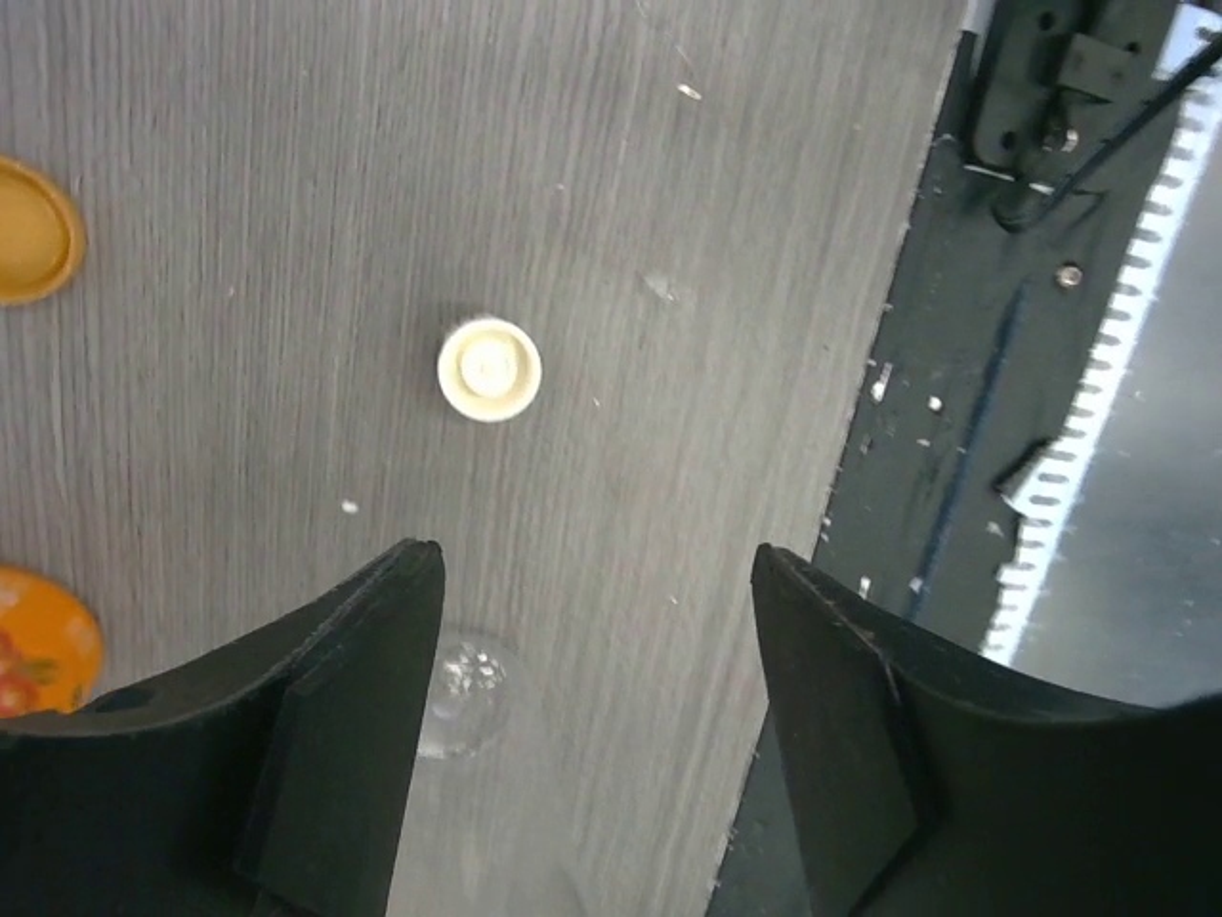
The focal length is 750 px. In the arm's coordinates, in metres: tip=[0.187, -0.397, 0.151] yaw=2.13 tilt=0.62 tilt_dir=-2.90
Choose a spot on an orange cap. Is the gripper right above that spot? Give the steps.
Orange cap: pixel (41, 220)
Where the gripper would land: (520, 411)
Error right in the image ≈ -0.137 m
Error up in the image ≈ 0.066 m
Image right, in the arm's axes = (cos(yaw), sin(yaw)) = (cos(2.13), sin(2.13)) = (-0.531, 0.848)
Image up, in the arm's axes = (-sin(yaw), cos(yaw)) = (-0.848, -0.531)
Move = error right × image right + error up × image up = -0.137 × (-0.531, 0.848) + 0.066 × (-0.848, -0.531) = (0.017, -0.151) m
Target = tip + move = (0.187, -0.397) + (0.017, -0.151) = (0.204, -0.548) m
Length of the move = √(0.017² + (-0.151)²) = 0.152 m
Lined up (within 0.02 m)? 0.152 ≥ 0.02, so no
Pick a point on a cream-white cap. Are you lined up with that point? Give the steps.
Cream-white cap: pixel (489, 367)
Where the gripper would land: (520, 411)
Error right in the image ≈ -0.012 m
Error up in the image ≈ 0.020 m
Image right, in the arm's axes = (cos(yaw), sin(yaw)) = (cos(2.13), sin(2.13)) = (-0.531, 0.848)
Image up, in the arm's axes = (-sin(yaw), cos(yaw)) = (-0.848, -0.531)
Move = error right × image right + error up × image up = -0.012 × (-0.531, 0.848) + 0.020 × (-0.848, -0.531) = (-0.011, -0.021) m
Target = tip + move = (0.187, -0.397) + (-0.011, -0.021) = (0.176, -0.418) m
Length of the move = √((-0.011)² + (-0.021)²) = 0.024 m
Lined up (within 0.02 m)? 0.024 ≥ 0.02, so no
